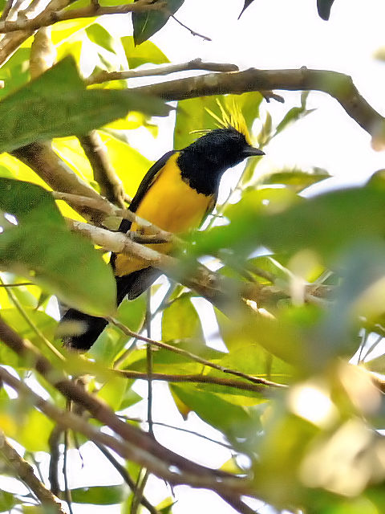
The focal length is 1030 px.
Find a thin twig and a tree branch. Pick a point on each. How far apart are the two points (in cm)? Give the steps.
Thin twig: pixel (192, 356), depth: about 64.0 cm
Tree branch: pixel (192, 275), depth: about 60.1 cm
Offset in the image plane: about 5.0 cm
Depth offset = 64.0 - 60.1 = 3.9 cm
Total distance = sqrt(offset in the image plane^2 + depth offset^2) = sqrt(5.0^2 + 3.9^2) = 6.3 cm
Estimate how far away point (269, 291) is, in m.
0.631
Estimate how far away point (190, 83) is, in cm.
80.7
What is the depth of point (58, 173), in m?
0.876
